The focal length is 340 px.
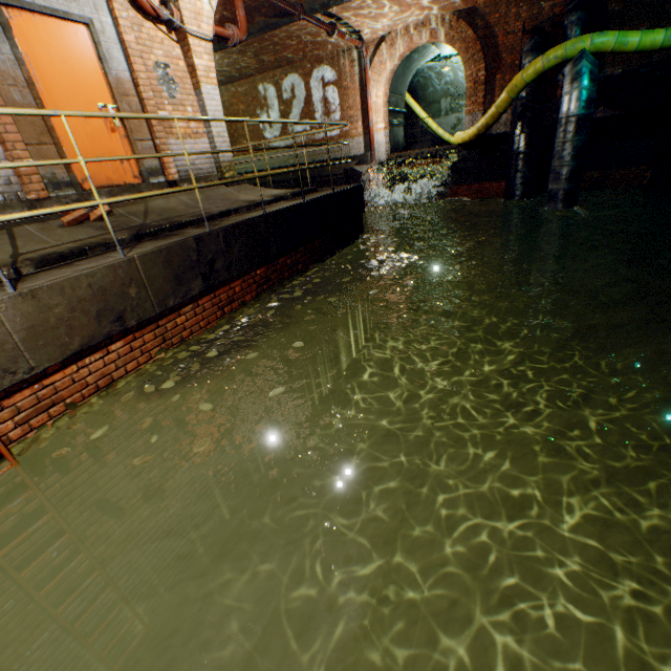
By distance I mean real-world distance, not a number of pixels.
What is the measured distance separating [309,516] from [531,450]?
184 inches

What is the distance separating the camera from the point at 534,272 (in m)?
12.0

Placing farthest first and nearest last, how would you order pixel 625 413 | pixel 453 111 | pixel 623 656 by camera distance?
pixel 453 111 → pixel 625 413 → pixel 623 656

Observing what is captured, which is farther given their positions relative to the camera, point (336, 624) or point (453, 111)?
point (453, 111)

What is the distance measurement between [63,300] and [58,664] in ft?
12.1

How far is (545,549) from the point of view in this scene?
5422 millimetres

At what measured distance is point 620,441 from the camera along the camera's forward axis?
23.0ft

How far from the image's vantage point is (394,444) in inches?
290

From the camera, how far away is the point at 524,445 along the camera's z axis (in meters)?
7.07

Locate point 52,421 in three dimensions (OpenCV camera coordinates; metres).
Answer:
(-2.65, 0.81, 3.14)

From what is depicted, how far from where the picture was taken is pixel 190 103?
656 cm

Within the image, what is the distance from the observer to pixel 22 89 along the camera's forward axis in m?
4.32

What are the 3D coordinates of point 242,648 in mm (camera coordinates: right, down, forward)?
(-1203, 4059, 4352)

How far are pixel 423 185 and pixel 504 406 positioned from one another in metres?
8.36

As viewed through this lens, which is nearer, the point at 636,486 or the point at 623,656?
the point at 623,656

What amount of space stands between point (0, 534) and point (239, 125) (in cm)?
1853

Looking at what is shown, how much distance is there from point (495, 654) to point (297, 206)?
7327 mm

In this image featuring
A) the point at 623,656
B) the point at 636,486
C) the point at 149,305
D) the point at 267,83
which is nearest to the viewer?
the point at 149,305

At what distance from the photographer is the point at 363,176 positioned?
510 inches

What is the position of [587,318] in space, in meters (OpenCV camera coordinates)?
(8.08, -0.55, 10.75)

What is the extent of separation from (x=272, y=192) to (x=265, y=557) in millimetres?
7149

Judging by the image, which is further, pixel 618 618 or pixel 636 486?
pixel 636 486

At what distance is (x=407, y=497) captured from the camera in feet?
20.5
